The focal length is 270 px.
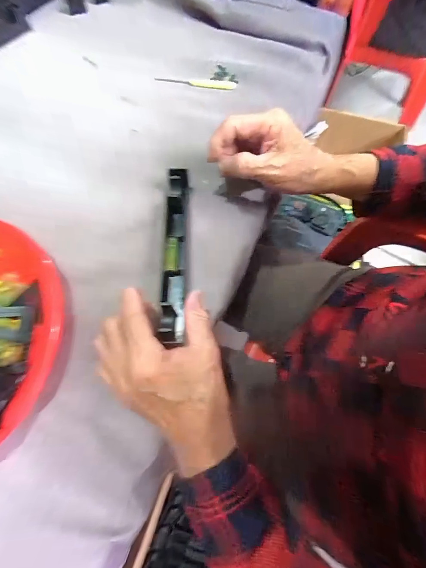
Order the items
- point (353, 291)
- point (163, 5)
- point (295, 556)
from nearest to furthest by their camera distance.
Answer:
1. point (295, 556)
2. point (353, 291)
3. point (163, 5)

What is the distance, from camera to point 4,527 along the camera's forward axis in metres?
0.223

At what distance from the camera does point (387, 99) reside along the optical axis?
113.8 centimetres

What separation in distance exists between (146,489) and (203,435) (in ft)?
0.329

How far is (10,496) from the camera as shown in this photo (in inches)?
9.04

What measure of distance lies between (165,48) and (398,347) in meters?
0.514

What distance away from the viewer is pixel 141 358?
193 mm

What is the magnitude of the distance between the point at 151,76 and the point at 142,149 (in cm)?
13.6

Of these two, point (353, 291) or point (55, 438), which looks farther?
point (353, 291)

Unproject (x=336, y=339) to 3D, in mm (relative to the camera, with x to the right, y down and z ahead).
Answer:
(131, 59, 291)

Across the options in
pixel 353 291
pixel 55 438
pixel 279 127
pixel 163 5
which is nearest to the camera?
pixel 55 438

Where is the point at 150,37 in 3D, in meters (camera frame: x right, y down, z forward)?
(-0.099, -0.391, 0.436)

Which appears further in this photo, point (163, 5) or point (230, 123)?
point (163, 5)

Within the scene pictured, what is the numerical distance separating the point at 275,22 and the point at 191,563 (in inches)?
41.54

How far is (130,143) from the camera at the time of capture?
1.194ft

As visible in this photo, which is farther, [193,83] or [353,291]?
[193,83]

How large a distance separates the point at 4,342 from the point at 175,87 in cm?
39.4

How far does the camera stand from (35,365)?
0.259m

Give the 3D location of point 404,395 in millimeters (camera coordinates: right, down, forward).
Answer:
(130, 76, 187)

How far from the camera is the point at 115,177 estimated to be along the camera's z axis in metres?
0.345

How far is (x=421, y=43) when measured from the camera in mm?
728

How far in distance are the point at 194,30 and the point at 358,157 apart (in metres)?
0.371

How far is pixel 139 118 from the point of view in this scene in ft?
1.243
